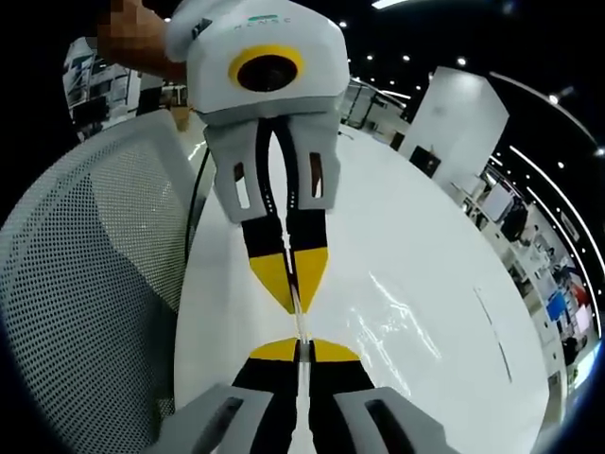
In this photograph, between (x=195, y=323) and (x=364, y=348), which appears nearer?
(x=195, y=323)

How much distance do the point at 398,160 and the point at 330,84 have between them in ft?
4.24

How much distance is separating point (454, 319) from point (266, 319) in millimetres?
323

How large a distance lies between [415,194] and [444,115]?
7.934ft

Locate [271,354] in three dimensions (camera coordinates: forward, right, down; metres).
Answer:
(0.085, -0.015, 0.053)

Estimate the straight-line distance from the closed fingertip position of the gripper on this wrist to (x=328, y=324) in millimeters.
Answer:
87

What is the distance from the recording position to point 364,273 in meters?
0.28

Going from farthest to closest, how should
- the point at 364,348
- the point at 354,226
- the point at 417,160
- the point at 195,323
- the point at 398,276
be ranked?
the point at 417,160, the point at 354,226, the point at 398,276, the point at 364,348, the point at 195,323

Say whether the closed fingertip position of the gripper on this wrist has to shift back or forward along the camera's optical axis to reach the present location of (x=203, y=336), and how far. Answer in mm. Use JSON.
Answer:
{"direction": "forward", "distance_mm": 28}

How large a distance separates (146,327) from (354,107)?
6471 millimetres

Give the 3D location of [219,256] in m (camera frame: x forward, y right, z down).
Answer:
(0.226, -0.100, 0.016)

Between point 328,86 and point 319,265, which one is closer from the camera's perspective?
point 328,86

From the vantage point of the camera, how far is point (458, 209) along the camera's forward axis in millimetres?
859

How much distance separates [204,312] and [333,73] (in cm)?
21.2

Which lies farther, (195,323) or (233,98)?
(195,323)

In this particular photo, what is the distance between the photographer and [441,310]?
0.27 metres

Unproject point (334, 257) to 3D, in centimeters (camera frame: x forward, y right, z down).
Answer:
(28.4, 4.4, 2.1)

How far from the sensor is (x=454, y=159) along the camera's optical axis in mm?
1846

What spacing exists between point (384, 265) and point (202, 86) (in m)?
0.32

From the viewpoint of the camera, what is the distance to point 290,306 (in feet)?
0.44

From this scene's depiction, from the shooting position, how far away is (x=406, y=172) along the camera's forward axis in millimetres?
928

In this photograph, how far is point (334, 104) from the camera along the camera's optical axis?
8.6cm

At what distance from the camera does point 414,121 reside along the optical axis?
2302mm

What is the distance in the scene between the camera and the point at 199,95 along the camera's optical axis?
68mm

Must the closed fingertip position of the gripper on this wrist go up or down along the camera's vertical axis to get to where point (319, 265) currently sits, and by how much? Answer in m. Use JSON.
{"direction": "up", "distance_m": 0.041}

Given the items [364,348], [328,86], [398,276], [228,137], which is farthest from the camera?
[398,276]

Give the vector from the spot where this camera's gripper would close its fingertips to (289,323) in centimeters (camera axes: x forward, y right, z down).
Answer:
(6.8, -2.5, 2.7)
